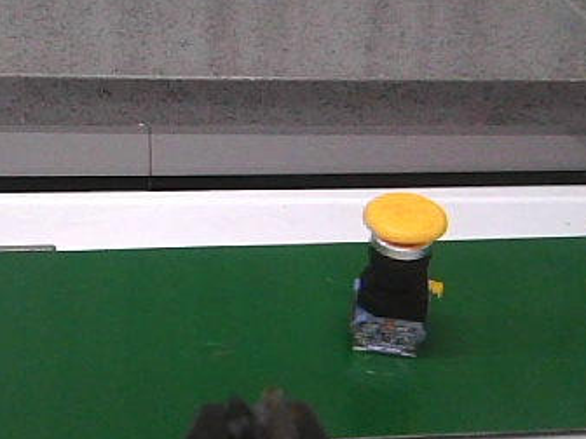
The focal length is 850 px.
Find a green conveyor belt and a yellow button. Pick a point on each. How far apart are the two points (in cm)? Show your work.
Green conveyor belt: pixel (18, 352), depth ≈ 41.0 cm
Yellow button: pixel (402, 218), depth ≈ 38.5 cm
Gap in the image plane ≈ 19.0 cm
Depth gap = 41.0 − 38.5 = 2.5 cm
Straight-line distance = √(gap in the image plane² + depth gap²) = √(19.0² + 2.5²) = 19.2 cm
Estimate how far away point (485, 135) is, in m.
0.670
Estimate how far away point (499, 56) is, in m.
0.663
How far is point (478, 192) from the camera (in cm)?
68.5
